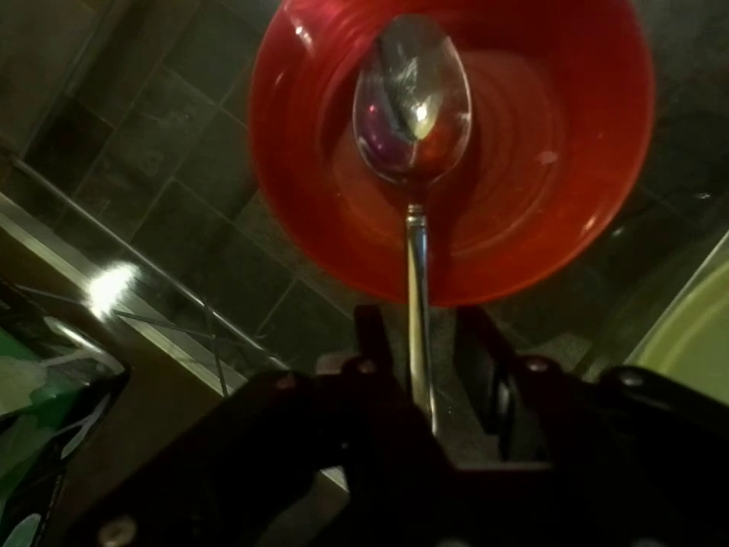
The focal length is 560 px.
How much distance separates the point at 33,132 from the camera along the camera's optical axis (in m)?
1.062

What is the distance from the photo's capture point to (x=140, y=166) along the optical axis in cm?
103.5

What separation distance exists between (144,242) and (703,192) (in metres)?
0.953

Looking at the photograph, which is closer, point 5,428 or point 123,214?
point 5,428

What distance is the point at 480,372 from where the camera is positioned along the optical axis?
0.153 meters

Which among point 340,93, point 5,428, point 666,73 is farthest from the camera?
point 666,73

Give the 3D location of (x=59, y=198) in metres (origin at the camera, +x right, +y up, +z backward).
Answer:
(-0.602, 0.148, -1.058)

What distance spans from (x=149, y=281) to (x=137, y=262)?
0.144ft

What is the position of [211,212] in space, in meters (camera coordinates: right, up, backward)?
(-0.285, 0.114, -1.018)

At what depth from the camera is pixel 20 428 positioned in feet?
0.582

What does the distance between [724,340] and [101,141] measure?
1088 millimetres

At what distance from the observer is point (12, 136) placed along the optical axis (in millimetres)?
1070

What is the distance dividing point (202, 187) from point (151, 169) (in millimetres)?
110

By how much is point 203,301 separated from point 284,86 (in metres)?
0.866

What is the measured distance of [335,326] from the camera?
39.00 inches

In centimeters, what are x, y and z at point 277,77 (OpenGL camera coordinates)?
(-3.1, 7.0, -19.8)

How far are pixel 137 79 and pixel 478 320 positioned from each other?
1052mm

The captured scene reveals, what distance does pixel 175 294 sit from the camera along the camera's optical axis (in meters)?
1.022

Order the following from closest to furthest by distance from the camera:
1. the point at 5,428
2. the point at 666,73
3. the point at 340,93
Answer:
the point at 5,428 < the point at 340,93 < the point at 666,73

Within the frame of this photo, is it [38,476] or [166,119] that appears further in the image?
[166,119]

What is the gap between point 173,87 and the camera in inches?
40.08

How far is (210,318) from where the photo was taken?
1.011 metres
